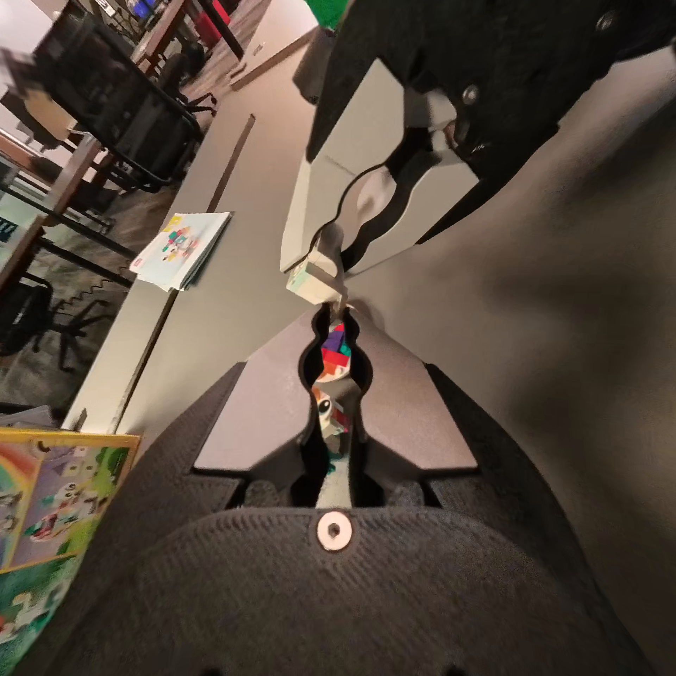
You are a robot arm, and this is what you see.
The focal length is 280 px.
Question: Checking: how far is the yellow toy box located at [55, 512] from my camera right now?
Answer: 25.4 cm

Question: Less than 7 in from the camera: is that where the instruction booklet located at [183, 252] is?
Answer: No

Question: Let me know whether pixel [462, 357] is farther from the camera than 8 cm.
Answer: Yes

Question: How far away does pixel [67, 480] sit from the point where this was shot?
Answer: 26.2 cm

